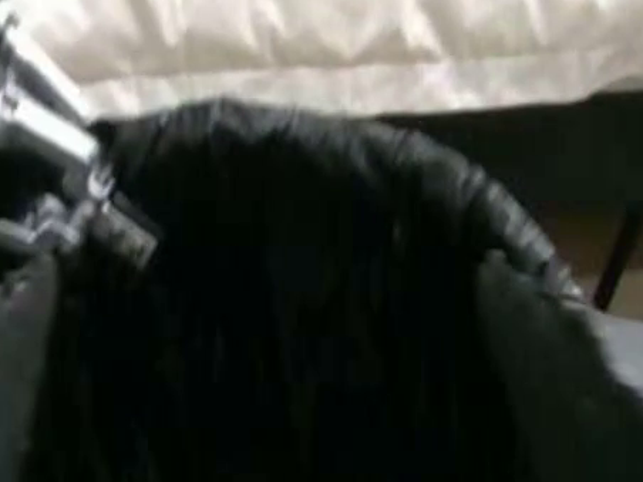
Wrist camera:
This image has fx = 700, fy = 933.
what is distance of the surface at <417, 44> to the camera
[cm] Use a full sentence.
From the lens, the surface at <417, 44> is about 65.0 cm away.
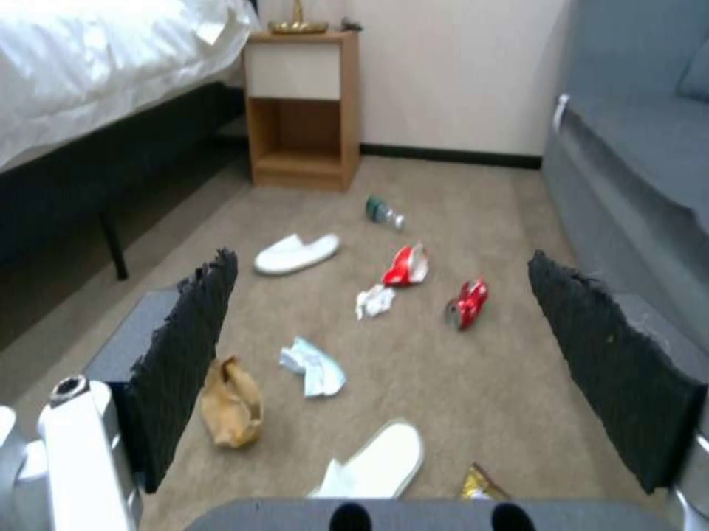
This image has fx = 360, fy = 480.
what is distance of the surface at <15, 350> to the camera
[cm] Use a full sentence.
From the lens, the surface at <15, 350> is about 79.1 cm away.
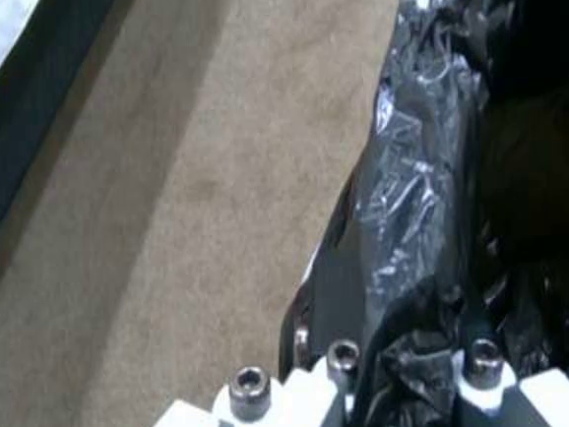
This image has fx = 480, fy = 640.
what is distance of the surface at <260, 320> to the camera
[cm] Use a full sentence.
From the lens, the surface at <260, 320> is about 56.4 cm away.
